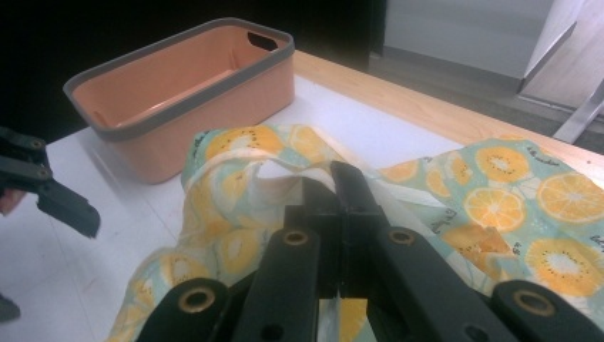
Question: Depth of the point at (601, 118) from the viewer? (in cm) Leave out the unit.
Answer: 124.0

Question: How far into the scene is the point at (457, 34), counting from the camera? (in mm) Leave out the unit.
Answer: 1495

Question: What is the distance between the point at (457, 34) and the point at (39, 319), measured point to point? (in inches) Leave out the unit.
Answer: 69.4

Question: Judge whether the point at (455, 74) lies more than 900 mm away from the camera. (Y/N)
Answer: Y.

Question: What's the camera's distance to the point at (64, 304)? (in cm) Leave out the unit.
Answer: 27.2

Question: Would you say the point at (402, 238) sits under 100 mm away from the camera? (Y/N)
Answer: Y.

